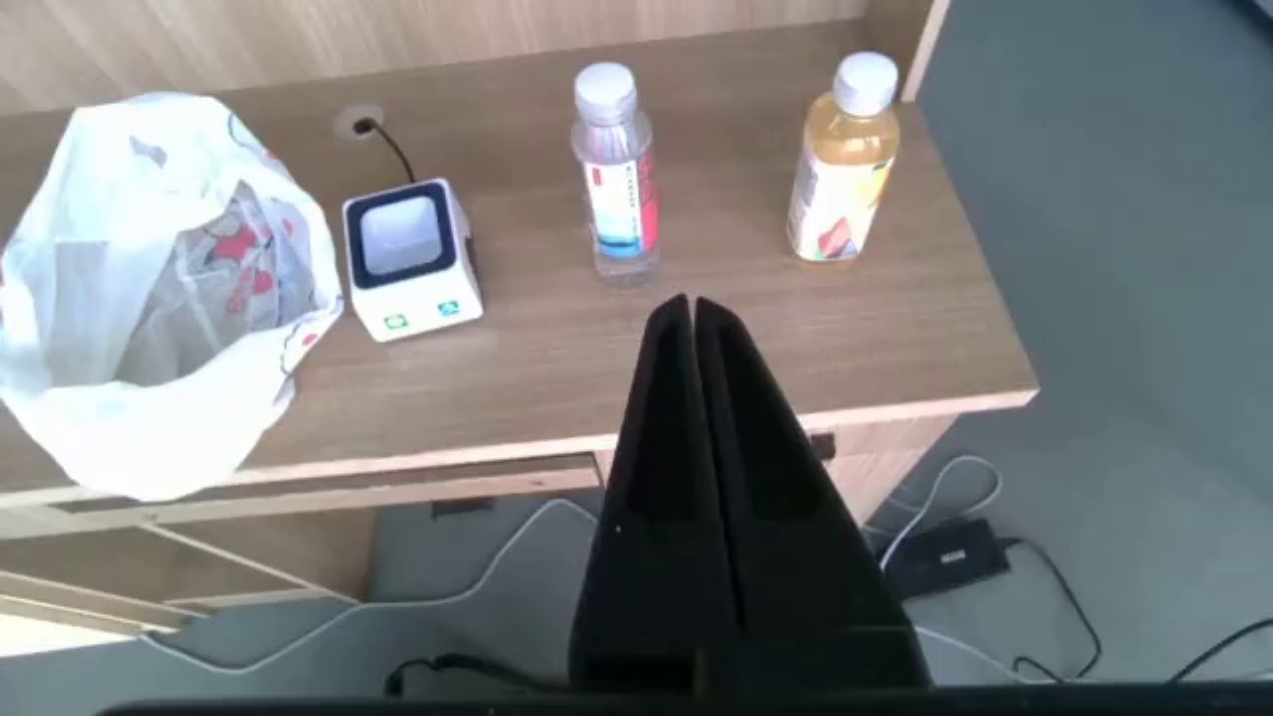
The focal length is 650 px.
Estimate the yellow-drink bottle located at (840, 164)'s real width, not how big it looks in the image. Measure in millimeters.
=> ~65 mm
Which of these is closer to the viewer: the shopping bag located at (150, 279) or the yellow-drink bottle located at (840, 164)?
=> The yellow-drink bottle
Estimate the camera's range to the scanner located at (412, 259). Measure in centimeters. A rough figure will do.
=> ~52 cm
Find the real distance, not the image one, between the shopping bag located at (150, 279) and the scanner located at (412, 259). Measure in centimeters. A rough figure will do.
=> ~27 cm
